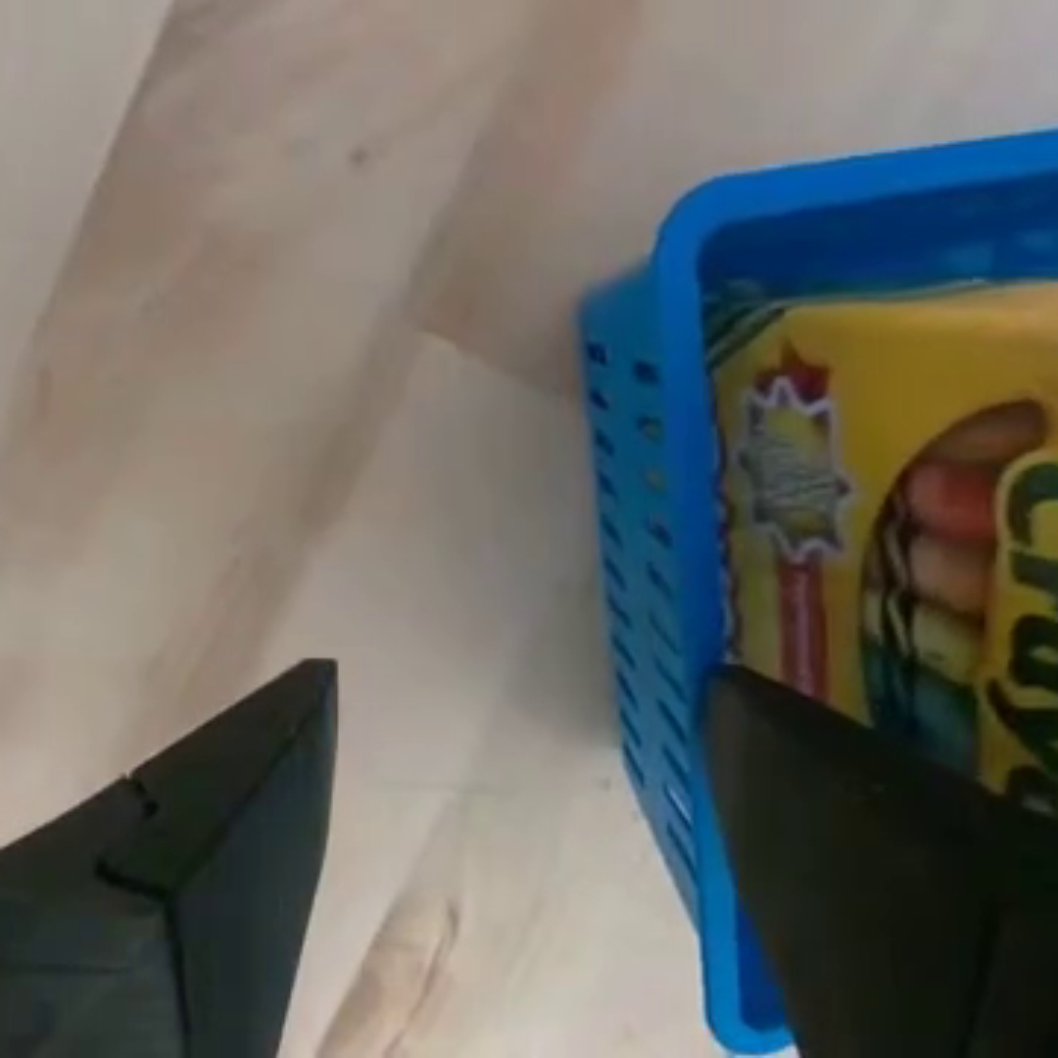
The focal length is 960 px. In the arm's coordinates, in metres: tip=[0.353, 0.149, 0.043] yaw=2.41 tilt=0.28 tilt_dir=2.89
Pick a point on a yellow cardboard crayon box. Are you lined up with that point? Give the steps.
Yellow cardboard crayon box: pixel (1047, 553)
Going straight down, the gripper lands at: (431, 574)
Offset right in the picture ≈ 0.031 m
Offset up in the picture ≈ 0.024 m
Picture right, in the arm's axes = (cos(yaw), sin(yaw)) = (cos(2.41), sin(2.41)) = (-0.744, 0.668)
Picture up, in the arm's axes = (-sin(yaw), cos(yaw)) = (-0.668, -0.744)
Move = offset right · picture right + offset up · picture up = 0.031 · (-0.744, 0.668) + 0.024 · (-0.668, -0.744) = (-0.039, 0.003) m
New position = tip + move = (0.353, 0.149) + (-0.039, 0.003) = (0.314, 0.152) m
Distance to move = √((-0.039)² + 0.003²) = 0.039 m
Lined up (within 0.02 m)? 0.039 ≥ 0.02, so no
